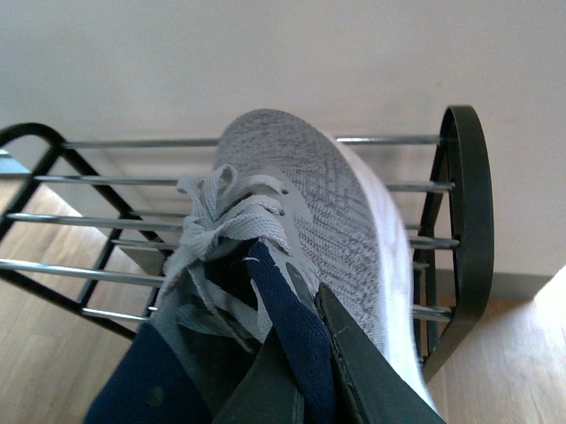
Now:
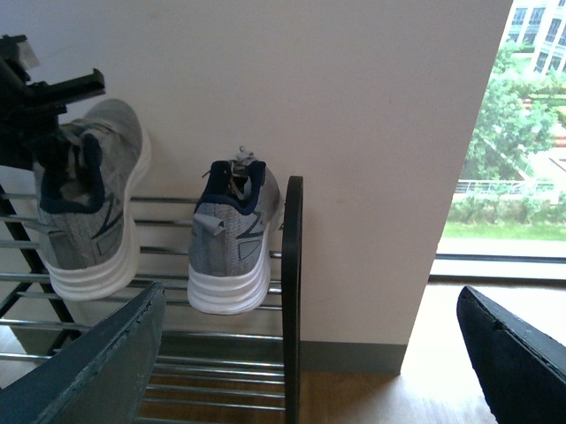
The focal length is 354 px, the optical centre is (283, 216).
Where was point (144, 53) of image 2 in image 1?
out of view
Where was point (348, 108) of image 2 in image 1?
out of view
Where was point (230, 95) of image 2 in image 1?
out of view
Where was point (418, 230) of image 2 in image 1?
out of view
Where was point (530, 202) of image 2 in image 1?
out of view
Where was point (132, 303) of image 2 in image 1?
on the gripper
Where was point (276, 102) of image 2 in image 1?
out of view
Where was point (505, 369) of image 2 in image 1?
on the gripper
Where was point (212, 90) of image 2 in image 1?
out of view
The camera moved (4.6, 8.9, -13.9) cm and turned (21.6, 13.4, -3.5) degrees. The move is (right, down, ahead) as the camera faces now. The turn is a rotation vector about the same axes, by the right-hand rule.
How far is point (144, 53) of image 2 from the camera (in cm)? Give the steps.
Same point in image 1: out of view, so can't triangulate
Estimated depth ≈ 43.8 cm
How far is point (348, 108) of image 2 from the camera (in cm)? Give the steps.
Same point in image 1: out of view, so can't triangulate
Estimated depth ≈ 46.6 cm
